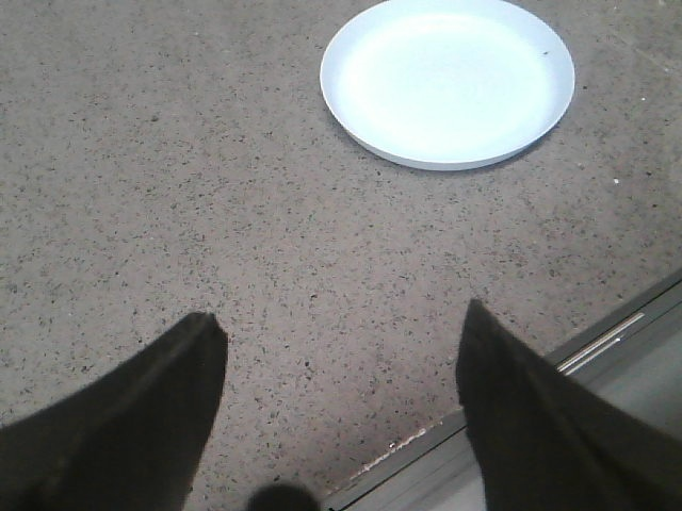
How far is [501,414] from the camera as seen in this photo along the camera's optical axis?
0.096 metres

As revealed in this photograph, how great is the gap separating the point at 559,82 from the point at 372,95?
135mm

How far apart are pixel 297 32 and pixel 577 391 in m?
0.426

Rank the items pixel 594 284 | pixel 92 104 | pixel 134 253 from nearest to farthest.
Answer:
pixel 594 284 → pixel 134 253 → pixel 92 104

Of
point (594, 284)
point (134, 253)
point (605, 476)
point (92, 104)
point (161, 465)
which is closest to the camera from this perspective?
point (605, 476)

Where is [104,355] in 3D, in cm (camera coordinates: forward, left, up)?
(30.6, 13.8, -7.2)

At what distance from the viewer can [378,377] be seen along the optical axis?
28.6 centimetres

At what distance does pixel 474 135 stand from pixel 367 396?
19.7cm

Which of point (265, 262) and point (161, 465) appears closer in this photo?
point (161, 465)

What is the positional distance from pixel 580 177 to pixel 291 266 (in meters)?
0.199

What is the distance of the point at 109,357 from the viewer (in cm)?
30.5

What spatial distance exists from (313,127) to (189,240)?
0.124 meters

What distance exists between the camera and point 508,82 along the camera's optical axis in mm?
394

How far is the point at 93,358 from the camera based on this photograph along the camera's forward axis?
306 mm

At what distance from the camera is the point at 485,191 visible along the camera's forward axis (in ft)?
1.140

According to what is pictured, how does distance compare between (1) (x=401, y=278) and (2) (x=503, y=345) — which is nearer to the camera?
(2) (x=503, y=345)

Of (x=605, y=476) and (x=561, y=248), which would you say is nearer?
(x=605, y=476)

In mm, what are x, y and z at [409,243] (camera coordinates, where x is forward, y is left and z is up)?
(330, -43, -7)

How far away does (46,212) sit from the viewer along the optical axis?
367mm

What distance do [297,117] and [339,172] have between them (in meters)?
0.065

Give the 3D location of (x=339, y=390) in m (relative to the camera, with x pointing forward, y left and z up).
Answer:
(0.284, 0.001, -0.086)

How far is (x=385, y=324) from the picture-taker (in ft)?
0.993

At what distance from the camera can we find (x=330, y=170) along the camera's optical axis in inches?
14.45
